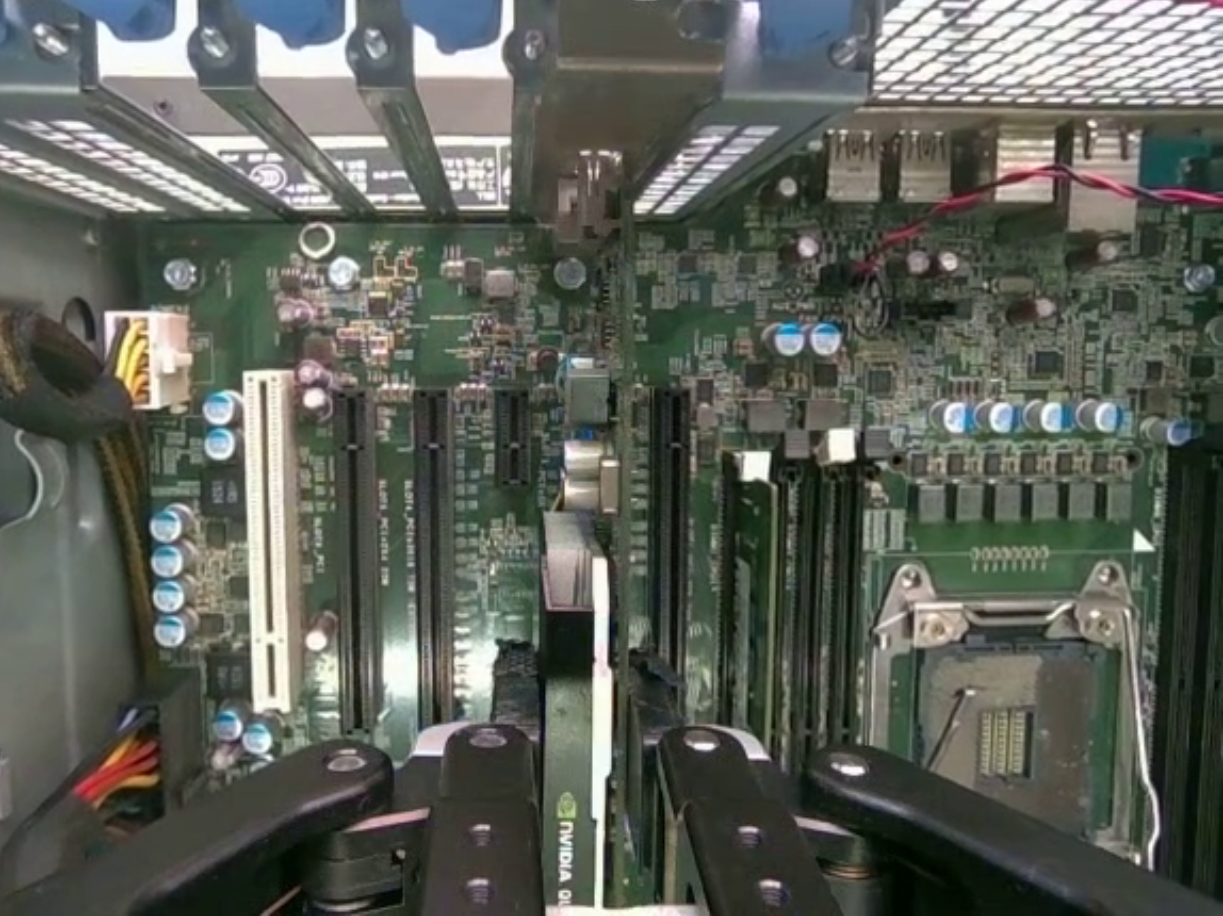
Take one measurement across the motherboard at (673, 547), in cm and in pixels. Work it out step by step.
Actual size: about 27.2 cm
Opposite edges: (154, 569), (1163, 527)
Size in the image = sqrt((1163 - 154)^2 + (569 - 527)^2) = 1010 px
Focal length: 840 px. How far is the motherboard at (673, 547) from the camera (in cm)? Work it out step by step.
Distance = focal length * actual size / size in the image = 840 * 27.2 / 1010 = 22.6 cm
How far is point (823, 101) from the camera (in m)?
0.11
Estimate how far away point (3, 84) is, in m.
0.11
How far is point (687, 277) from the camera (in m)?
0.22
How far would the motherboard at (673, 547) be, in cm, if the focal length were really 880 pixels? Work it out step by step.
Distance = focal length * actual size / size in the image = 880 * 27.2 / 1010 = 23.7 cm
